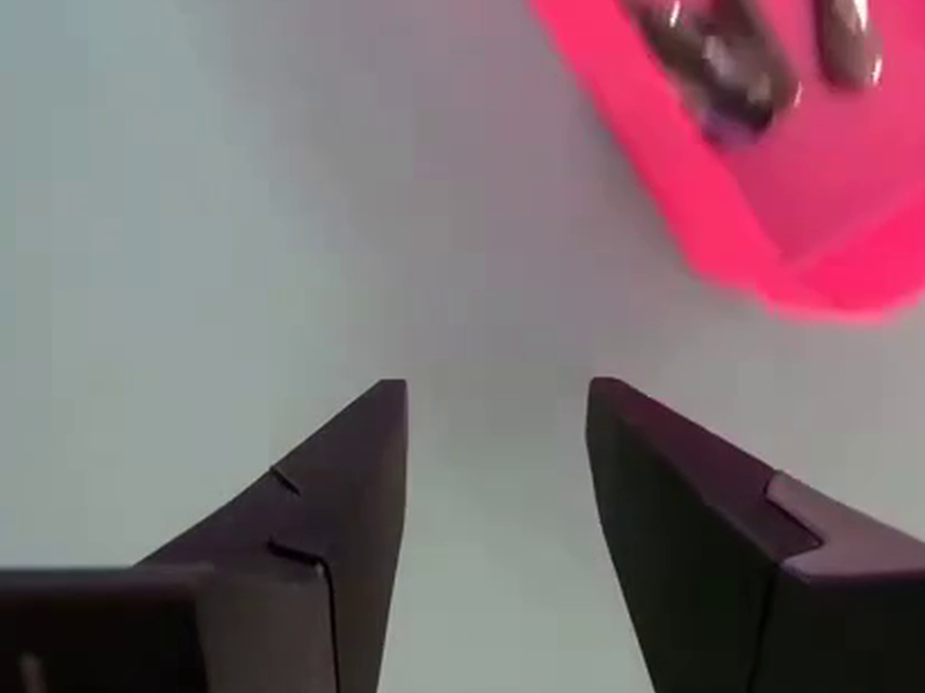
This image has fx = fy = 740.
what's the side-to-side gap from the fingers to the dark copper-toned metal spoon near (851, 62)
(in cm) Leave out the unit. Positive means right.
11.0
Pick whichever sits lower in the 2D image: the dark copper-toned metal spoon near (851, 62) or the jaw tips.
the jaw tips
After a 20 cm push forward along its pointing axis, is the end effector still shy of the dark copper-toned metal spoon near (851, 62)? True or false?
false
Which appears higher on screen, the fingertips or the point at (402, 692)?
the fingertips
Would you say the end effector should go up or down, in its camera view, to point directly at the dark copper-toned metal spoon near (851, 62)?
up
